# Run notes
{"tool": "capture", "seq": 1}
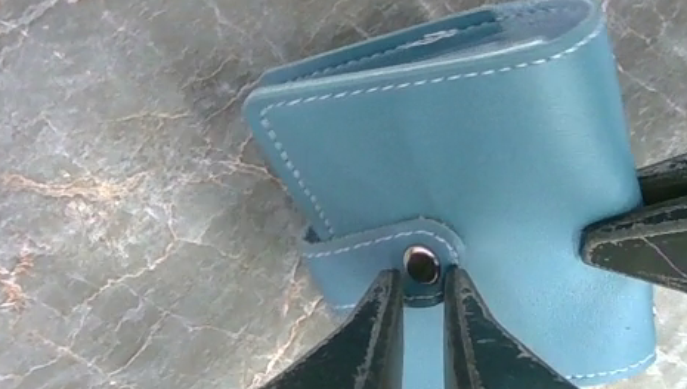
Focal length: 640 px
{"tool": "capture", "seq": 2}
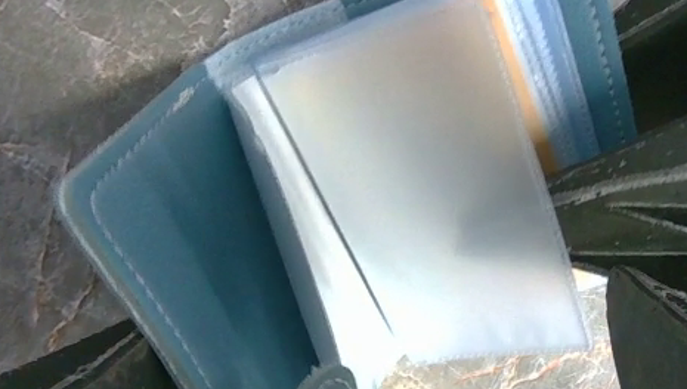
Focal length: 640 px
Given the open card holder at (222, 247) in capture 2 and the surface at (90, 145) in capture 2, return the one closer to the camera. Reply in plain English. the open card holder at (222, 247) in capture 2
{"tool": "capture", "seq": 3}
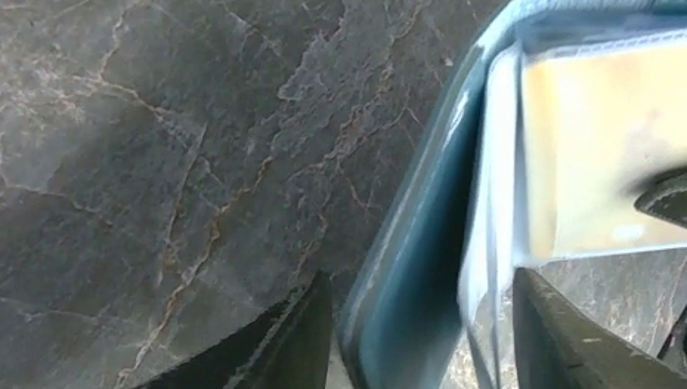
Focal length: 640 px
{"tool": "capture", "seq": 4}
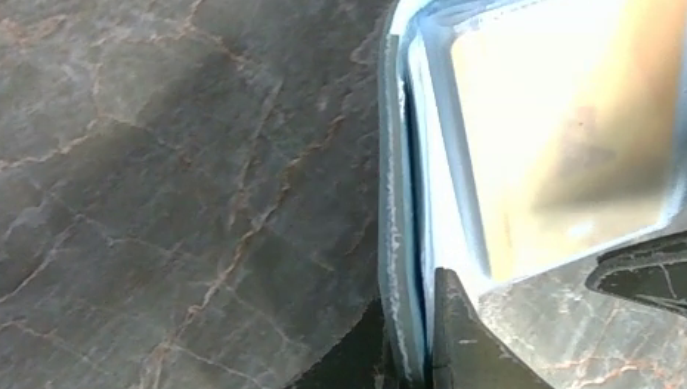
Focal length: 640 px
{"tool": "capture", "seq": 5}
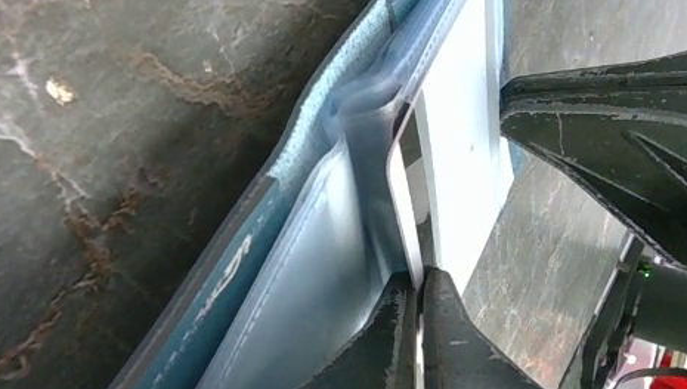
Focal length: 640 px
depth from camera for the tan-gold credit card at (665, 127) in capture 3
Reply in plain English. 0.130 m from the camera.
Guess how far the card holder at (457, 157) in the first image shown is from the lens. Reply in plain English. Estimated at 0.128 m.
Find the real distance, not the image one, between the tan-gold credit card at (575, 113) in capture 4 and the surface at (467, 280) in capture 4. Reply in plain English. Estimated: 0.056 m.
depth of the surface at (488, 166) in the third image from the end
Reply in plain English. Roughly 0.109 m.
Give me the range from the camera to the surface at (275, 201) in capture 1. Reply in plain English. 0.175 m or so.
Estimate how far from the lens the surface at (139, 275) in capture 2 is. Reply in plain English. The depth is 0.102 m.
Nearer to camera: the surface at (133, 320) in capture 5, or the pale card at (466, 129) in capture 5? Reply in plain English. The surface at (133, 320) in capture 5, by the look of it.
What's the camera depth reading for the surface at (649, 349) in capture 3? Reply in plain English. 0.322 m, roughly.
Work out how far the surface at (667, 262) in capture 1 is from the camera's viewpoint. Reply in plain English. Depth: 0.131 m.
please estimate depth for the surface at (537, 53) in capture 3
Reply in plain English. The depth is 0.114 m.
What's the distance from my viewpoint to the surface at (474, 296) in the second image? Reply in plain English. Estimated at 0.150 m.
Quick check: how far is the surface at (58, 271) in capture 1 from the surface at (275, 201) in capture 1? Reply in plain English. Roughly 0.056 m.
